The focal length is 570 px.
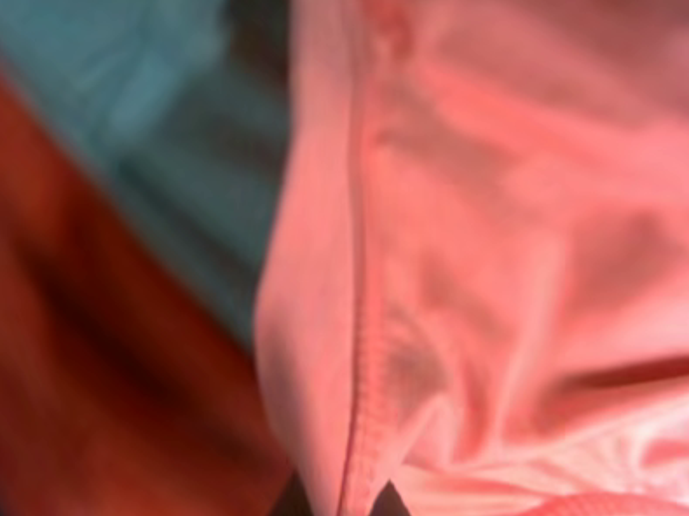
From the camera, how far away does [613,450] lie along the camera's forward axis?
0.194 m

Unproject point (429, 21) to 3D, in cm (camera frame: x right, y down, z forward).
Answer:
(2.8, -7.8, 18.8)

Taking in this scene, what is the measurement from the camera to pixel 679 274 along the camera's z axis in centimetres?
19.5

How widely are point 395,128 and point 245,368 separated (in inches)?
3.77

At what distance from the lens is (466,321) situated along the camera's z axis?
0.191 m

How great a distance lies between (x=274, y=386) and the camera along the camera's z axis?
0.190 meters

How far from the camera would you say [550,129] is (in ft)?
0.624

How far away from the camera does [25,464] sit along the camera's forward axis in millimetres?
185

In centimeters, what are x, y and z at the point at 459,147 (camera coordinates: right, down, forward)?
(3.9, -3.7, 19.2)

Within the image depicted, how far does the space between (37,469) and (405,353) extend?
0.129 metres

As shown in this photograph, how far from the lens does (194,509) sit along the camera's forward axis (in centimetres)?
19.0

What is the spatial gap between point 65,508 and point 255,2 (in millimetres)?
181

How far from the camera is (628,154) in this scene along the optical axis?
19.3 cm

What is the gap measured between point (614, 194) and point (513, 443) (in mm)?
92

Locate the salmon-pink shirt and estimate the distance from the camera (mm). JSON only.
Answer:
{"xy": [571, 224], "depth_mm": 195}
